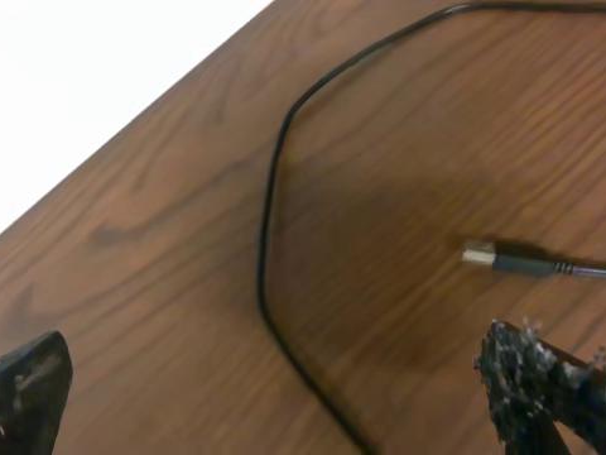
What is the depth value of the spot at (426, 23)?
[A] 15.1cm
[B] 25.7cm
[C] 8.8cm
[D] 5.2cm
B
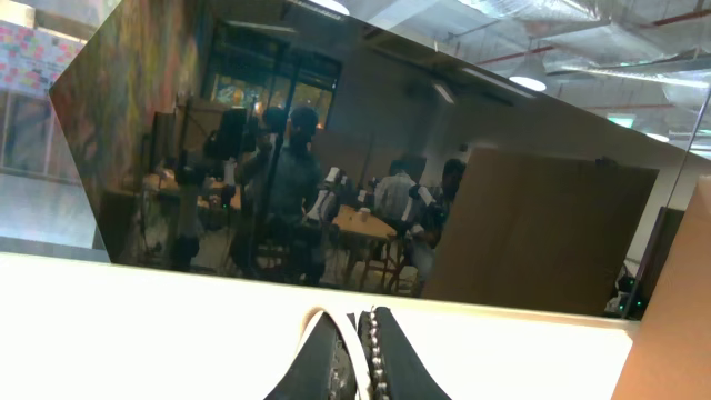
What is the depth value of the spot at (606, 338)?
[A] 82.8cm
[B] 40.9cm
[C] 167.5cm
A
